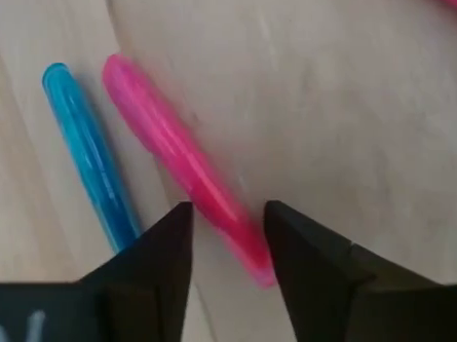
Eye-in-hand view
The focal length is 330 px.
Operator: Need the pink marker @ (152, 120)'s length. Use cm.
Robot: I'd put the pink marker @ (152, 120) at 8 cm.
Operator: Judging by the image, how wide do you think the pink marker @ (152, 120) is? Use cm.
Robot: 1 cm or so.
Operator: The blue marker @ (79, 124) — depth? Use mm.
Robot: Close to 105 mm.
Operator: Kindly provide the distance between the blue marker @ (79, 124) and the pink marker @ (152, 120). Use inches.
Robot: I'd say 1 in.
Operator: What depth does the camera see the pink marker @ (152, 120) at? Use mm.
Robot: The pink marker @ (152, 120) sits about 97 mm away.
